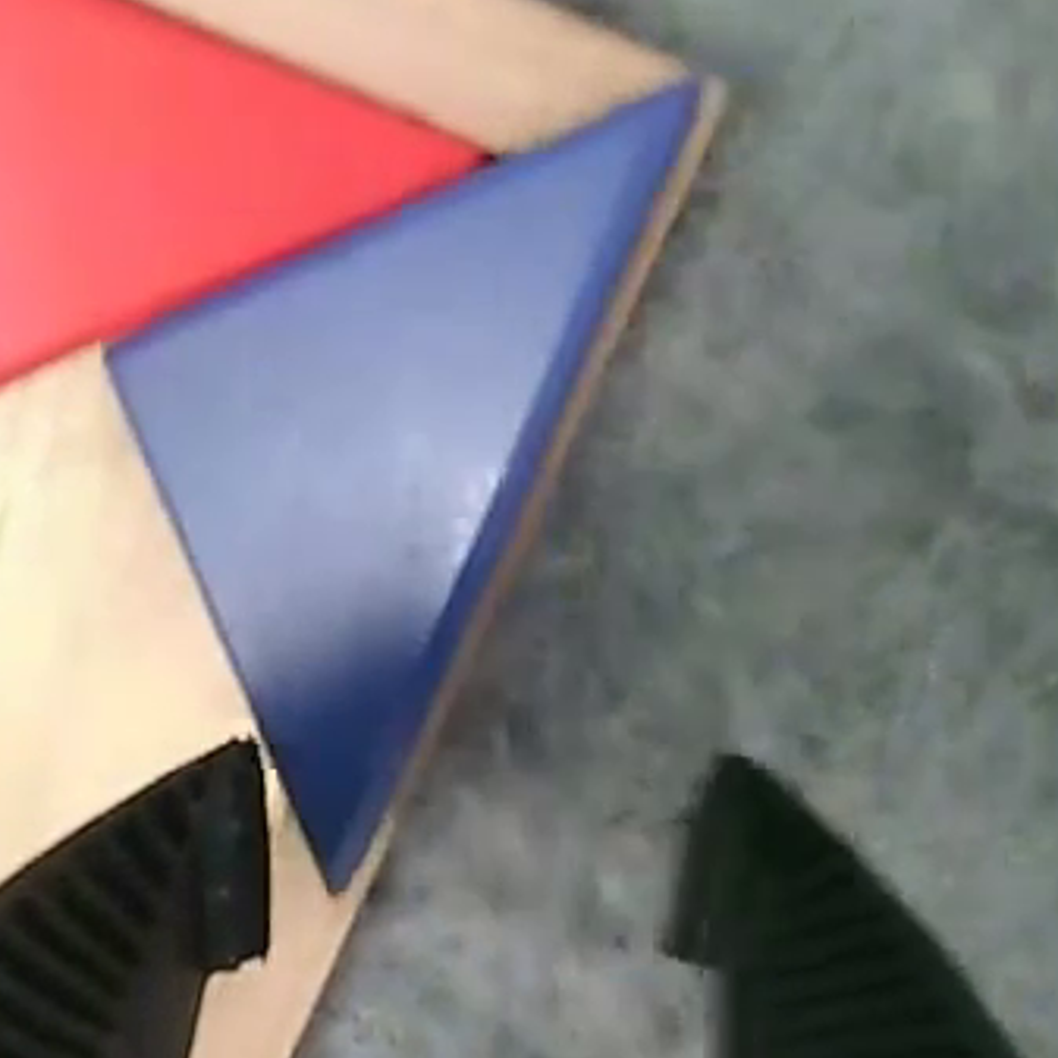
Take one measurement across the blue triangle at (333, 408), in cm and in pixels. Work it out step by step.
True size ≈ 3.2 cm
Edges: (151, 330), (529, 492)
Size in pixels = √((529 − 151)² + (492 − 330)²) = 411 px
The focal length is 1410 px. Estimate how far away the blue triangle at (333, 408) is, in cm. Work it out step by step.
Distance from the camera = focal length × true size / size in pixels = 1410 × 3.2 / 411 = 11.0 cm
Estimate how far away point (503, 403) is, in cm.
10.7
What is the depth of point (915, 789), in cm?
13.6
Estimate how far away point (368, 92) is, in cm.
10.5
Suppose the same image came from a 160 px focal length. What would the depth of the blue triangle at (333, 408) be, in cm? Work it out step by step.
Distance from the camera = focal length × true size / size in pixels = 160 × 3.2 / 411 = 1.2 cm
